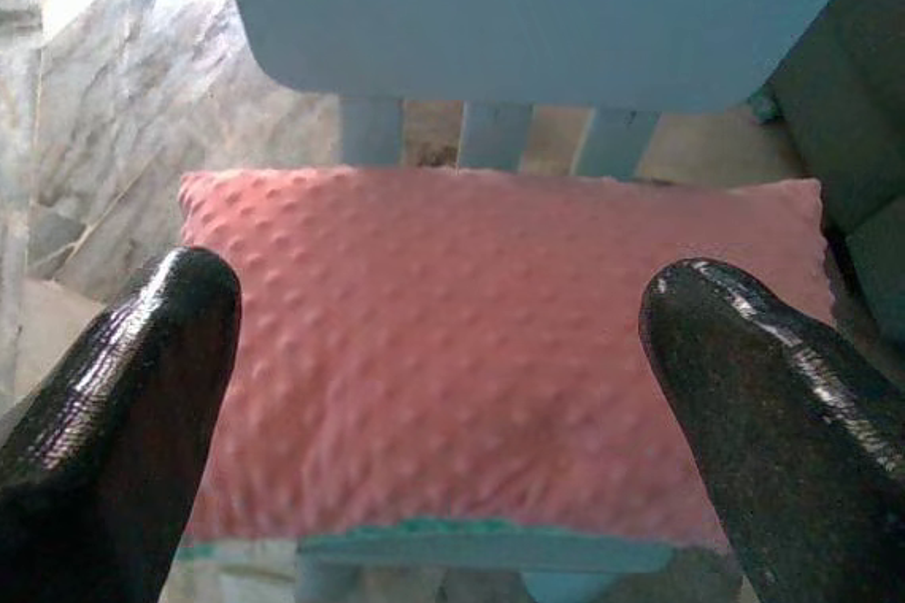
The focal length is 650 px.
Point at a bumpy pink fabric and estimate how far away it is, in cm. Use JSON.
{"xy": [445, 365], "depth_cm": 33.5}
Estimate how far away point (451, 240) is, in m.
0.377
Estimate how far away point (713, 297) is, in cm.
8.8
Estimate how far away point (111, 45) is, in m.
1.086
